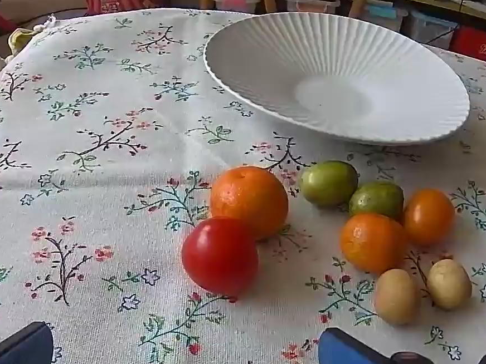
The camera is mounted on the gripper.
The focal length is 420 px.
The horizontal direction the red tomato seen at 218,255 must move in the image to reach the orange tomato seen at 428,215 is right.
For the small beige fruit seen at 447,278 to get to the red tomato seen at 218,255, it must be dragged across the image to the left.
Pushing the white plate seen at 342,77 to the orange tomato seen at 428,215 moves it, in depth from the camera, closer
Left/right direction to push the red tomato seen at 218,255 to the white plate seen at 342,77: right.
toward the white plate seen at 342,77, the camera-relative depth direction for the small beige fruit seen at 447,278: farther
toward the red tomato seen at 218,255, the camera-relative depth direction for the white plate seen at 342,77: closer
